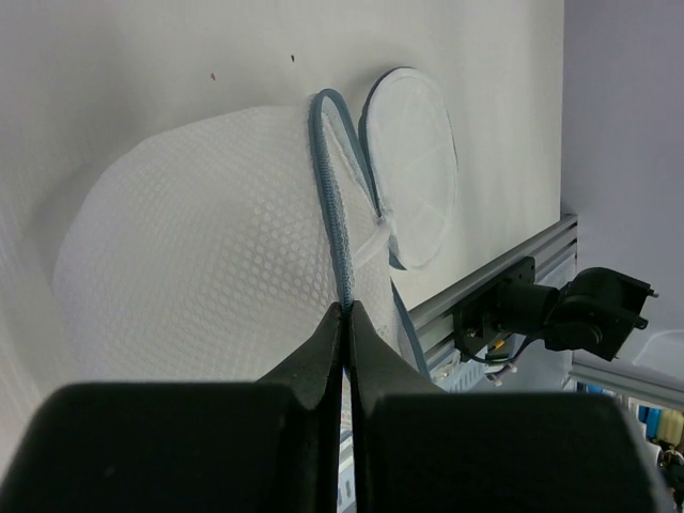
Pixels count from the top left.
camera distance the counter @ (x=160, y=55) minus the point at (x=100, y=372) (mm) = 44
the point at (x=164, y=150) distance to camera (mm) = 178
laundry bag in view = yes
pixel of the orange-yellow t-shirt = not in view
camera depth of the point at (x=641, y=391) (mm) = 717
